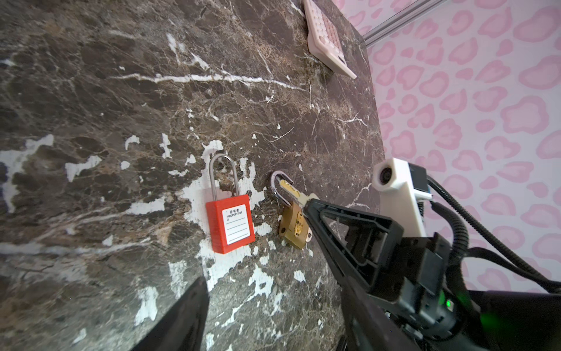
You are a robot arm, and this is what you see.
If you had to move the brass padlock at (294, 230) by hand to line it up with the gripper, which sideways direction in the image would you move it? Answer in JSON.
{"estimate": "left"}

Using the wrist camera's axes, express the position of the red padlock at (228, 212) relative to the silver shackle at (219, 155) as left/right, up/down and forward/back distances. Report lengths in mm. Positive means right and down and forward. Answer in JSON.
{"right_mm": 12, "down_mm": 51, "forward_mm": -11}

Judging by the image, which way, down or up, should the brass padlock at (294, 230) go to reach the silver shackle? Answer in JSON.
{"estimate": "up"}

